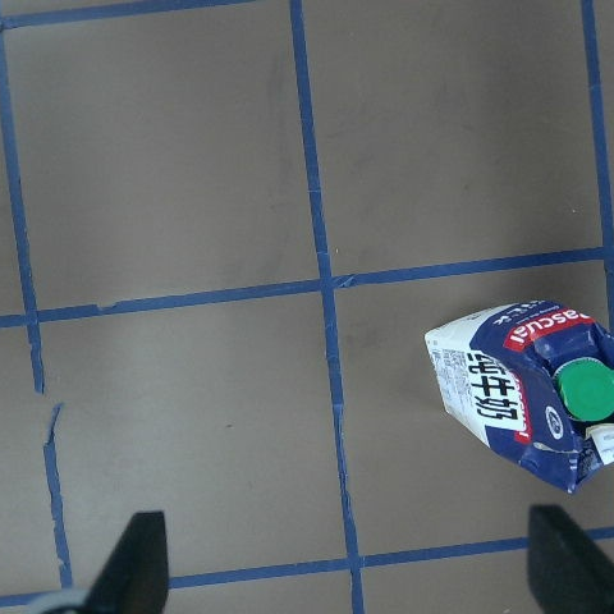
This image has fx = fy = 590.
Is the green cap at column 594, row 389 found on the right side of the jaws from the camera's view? Yes.
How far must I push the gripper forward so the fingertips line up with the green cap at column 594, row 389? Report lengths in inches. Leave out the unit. 6
